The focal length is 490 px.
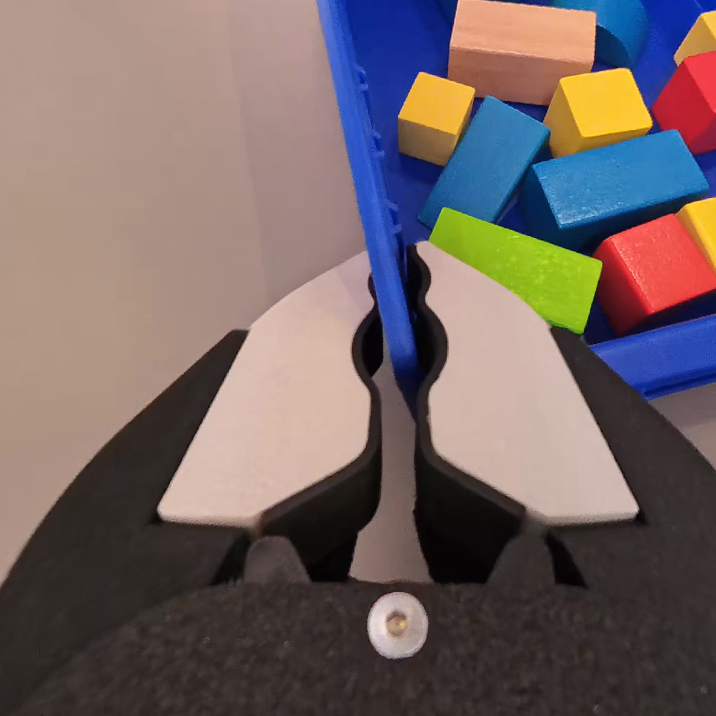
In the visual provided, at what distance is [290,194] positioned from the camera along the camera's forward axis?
0.698 feet

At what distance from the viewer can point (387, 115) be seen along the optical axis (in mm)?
211

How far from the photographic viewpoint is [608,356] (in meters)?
0.132

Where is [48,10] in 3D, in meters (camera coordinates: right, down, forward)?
(-0.162, -0.185, 0.249)

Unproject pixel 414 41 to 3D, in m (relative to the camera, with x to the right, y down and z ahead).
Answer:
(0.028, -0.157, 0.218)

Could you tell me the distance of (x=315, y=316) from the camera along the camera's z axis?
9.9cm

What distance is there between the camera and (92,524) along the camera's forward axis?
69 mm

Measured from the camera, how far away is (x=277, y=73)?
22.8cm

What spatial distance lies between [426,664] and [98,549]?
0.042m

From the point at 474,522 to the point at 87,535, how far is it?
5.0 centimetres

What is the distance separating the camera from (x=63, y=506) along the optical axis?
0.072 metres

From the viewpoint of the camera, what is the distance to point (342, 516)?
0.075 m

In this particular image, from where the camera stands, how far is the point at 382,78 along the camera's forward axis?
21.5 centimetres

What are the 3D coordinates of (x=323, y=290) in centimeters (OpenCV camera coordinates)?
(-0.7, -1.6, 10.6)
